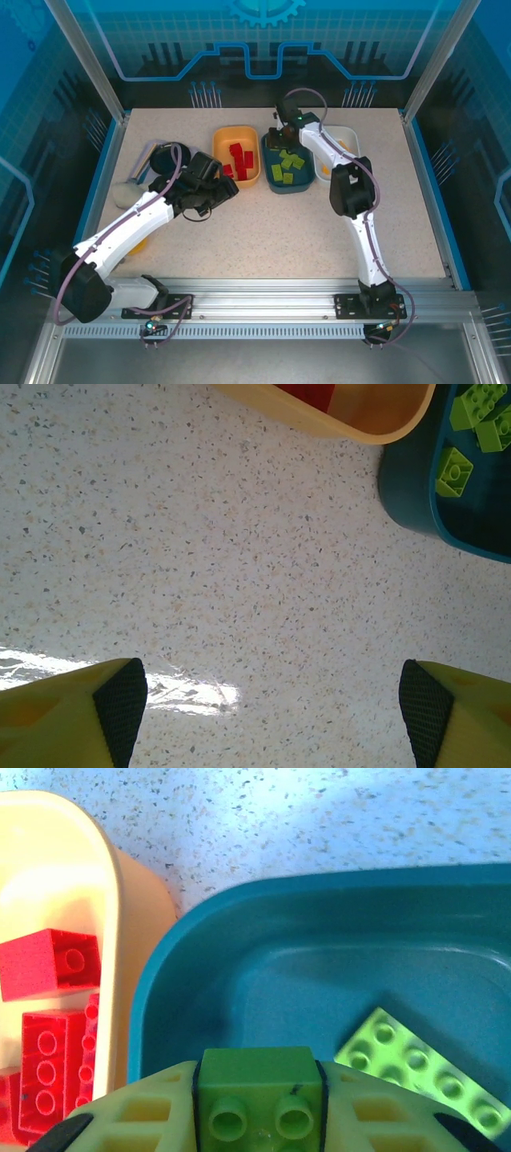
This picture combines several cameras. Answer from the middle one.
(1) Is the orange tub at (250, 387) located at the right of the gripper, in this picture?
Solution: no
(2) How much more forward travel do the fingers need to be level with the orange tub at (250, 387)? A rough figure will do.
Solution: 5 inches
